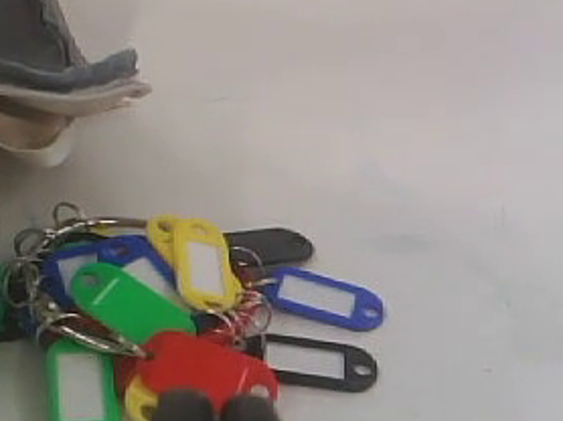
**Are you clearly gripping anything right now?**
Not clearly

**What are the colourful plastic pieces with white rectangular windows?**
They are key tags, attached to metal rings.

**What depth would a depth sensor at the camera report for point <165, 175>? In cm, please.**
From the lens, point <165, 175> is about 44.5 cm away.

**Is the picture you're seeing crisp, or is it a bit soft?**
It's a bit soft and grainy, though the main shapes and colours are still clear.

